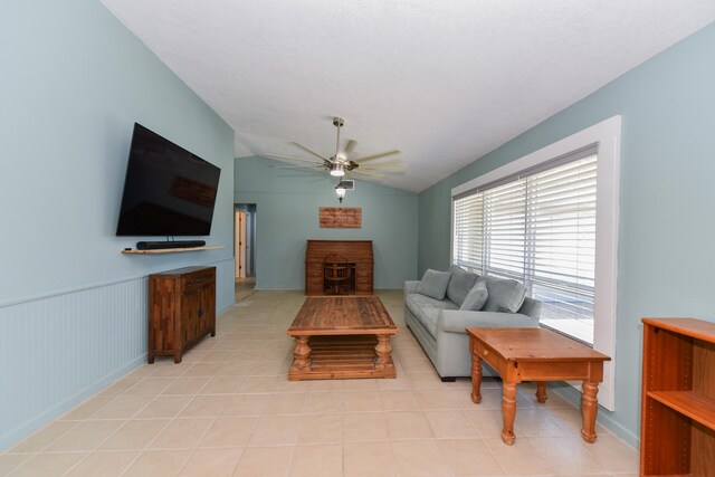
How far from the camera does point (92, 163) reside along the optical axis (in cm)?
232

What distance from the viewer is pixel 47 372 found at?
196cm

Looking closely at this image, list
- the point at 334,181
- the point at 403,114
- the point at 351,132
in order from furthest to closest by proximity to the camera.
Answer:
1. the point at 334,181
2. the point at 351,132
3. the point at 403,114

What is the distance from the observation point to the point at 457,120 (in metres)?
3.08

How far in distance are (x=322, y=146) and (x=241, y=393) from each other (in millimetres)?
4017

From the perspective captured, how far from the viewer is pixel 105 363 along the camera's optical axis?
8.04 feet

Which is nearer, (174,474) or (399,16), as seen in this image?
(174,474)

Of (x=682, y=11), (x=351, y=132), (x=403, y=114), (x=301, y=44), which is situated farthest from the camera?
(x=351, y=132)

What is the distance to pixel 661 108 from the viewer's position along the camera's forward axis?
169cm

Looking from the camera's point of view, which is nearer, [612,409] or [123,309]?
[612,409]

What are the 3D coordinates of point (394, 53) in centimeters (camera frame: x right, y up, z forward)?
(28, 139, 220)

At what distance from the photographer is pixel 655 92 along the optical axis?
5.65 ft

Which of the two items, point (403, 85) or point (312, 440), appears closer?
point (312, 440)

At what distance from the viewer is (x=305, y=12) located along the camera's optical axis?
6.58 ft

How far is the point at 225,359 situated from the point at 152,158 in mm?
2095

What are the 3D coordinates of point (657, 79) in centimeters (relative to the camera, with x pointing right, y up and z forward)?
(175, 93, 171)

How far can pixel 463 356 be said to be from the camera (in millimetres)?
2584

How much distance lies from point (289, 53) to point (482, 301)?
2.81 metres

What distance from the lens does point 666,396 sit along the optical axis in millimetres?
1449

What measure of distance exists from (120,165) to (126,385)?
191 centimetres

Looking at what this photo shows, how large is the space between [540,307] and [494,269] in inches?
44.1

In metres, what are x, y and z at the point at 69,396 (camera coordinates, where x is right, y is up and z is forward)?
(-2.09, -1.14, 2.13)

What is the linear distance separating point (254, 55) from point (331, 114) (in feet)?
3.93
